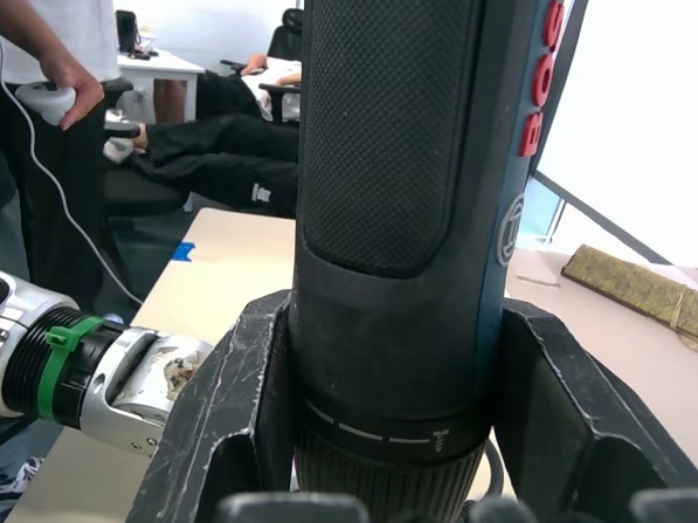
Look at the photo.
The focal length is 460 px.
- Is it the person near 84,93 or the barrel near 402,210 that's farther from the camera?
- The person.
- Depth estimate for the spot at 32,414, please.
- About 23.2 centimeters.
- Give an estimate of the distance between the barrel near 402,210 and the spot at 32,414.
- About 25.3 centimeters.
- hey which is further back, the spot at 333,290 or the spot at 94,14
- The spot at 94,14.
